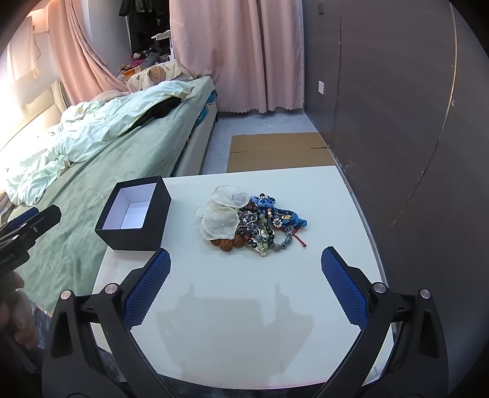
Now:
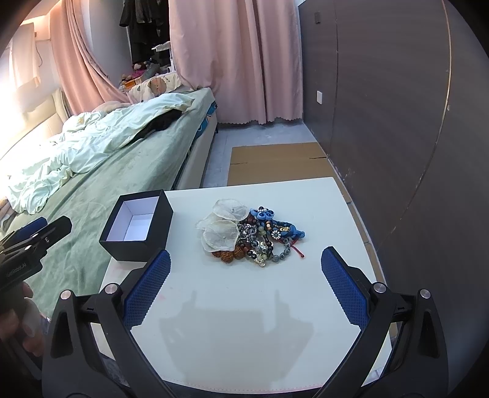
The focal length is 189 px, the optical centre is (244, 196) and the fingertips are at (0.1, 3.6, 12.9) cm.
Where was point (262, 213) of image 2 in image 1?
[263, 200]
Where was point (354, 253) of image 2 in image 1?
[356, 247]
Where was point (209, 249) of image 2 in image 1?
[208, 237]
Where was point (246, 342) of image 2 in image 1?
[245, 336]
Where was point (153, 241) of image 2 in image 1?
[150, 228]
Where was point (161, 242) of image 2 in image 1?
[159, 230]
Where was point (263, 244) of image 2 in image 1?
[264, 232]
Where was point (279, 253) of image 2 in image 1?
[280, 242]
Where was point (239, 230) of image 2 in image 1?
[239, 218]
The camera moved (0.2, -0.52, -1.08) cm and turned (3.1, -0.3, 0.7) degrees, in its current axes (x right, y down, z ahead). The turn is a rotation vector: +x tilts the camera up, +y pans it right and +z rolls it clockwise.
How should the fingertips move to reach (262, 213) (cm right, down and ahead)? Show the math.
Same point in image 1: (263, 200)
Lens distortion: small
With the camera's turn undone = (263, 200) rotated by (-3.1, 0.3, -0.7) degrees = (264, 210)
Disparity in y = 210 − 213 = -3 px, too small to triangulate
Depth by eye ≈ 29.7 cm
Right of the camera = (x − centre x) × depth / focal length = (262 − 244) × 29.7 / 189 = 2.8 cm
Down from the camera = (y − centre y) × depth / focal length = (213 − 196) × 29.7 / 189 = 2.7 cm
Offset = (right, down, depth) − fingertips = (2.8, 2.7, 29.7) − (0.1, 3.6, 12.9) = (2.7, -0.9, 16.8) cm
If I closed now, would that point be between the fingertips? no
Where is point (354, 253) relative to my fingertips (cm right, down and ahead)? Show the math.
Same point in image 1: (356, 247)
Lens distortion: too large to triangulate
Depth by eye ≈ 24.4 cm
Right of the camera ≈ 16.7 cm
Down from the camera ≈ 8.8 cm
Offset = (right, down, depth) − fingertips = (16.7, 8.8, 24.4) − (0.1, 3.6, 12.9) = (16.6, 5.2, 11.5) cm
If I closed now, would that point be between the fingertips? no
